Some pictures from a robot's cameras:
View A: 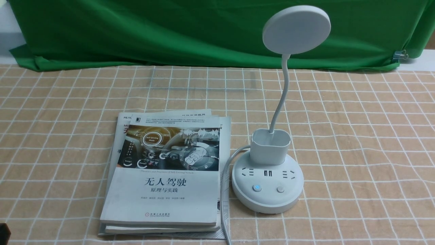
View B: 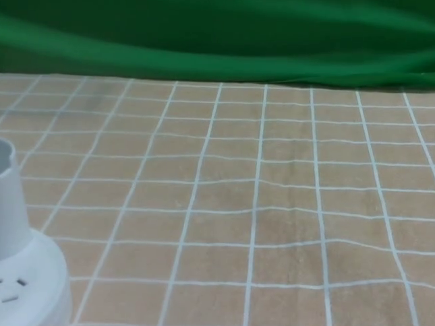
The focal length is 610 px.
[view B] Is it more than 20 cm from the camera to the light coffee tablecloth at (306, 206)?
yep

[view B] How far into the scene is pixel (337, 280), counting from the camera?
Looks like 36 cm.

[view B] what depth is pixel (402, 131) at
I'd estimate 52 cm.

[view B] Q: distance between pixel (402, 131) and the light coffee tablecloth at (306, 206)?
About 15 cm apart.

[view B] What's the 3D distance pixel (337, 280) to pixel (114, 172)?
Approximately 20 cm.

